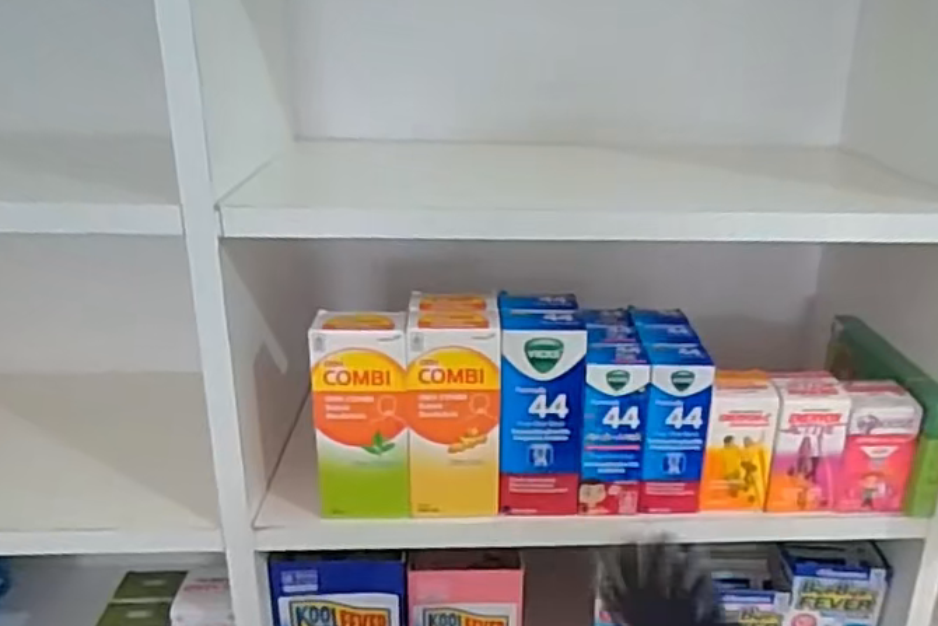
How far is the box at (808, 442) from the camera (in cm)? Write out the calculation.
Edges: (813, 372), (804, 512)
True size ≈ 9.9 cm
Size in the image = √((813 - 804)² + (512 - 372)²) = 140 px
Focal length ≈ 820 px
Depth = focal length × true size / size in the image = 820 × 9.9 / 140 = 58.0 cm
